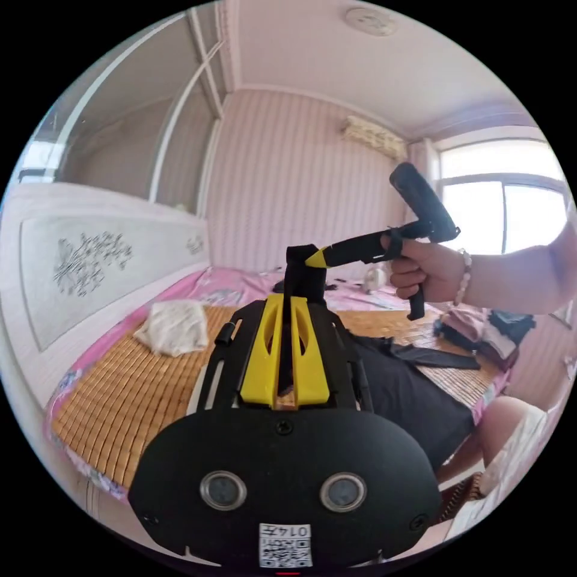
the spot at pixel (x=271, y=172) vs the spot at pixel (x=222, y=306) closest: The spot at pixel (x=222, y=306).
lens-to-spot at pixel (x=425, y=333) distance: 101 centimeters.
the spot at pixel (x=323, y=199) vs the spot at pixel (x=143, y=253) closest: The spot at pixel (x=143, y=253).
